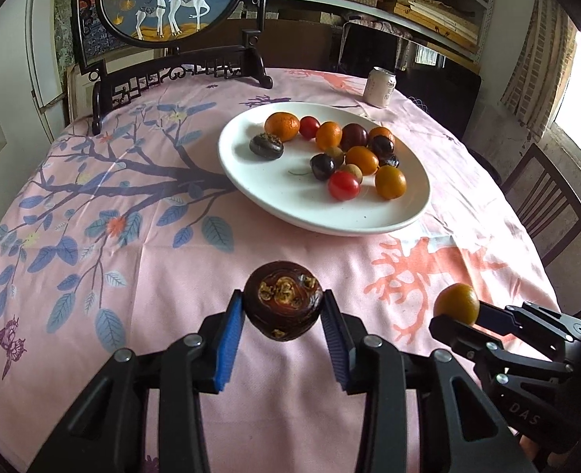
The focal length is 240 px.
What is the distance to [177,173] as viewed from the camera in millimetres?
253

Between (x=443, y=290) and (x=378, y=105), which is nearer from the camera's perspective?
(x=443, y=290)

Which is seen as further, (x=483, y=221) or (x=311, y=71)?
(x=311, y=71)

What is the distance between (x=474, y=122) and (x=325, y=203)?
1604mm

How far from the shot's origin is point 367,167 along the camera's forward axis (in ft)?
0.84

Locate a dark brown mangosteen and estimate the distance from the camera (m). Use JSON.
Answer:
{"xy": [282, 311], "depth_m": 0.107}

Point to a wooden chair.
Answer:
(544,208)

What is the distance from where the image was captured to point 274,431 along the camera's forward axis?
0.395 feet

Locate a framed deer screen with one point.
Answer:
[172,13]

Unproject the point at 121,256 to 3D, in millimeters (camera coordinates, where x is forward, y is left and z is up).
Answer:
(180, 154, -18)

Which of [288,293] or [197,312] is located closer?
[288,293]

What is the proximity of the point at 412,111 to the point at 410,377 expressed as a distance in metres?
0.62

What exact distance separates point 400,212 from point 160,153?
1.009 feet

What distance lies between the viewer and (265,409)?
0.13m

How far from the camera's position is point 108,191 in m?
0.23

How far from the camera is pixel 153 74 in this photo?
35.3cm

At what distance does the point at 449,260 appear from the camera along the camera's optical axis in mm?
226

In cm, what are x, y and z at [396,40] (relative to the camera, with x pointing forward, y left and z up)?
(174.2, -116.1, 207.2)

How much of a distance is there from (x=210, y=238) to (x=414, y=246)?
0.21 meters

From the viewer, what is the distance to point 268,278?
0.12 m
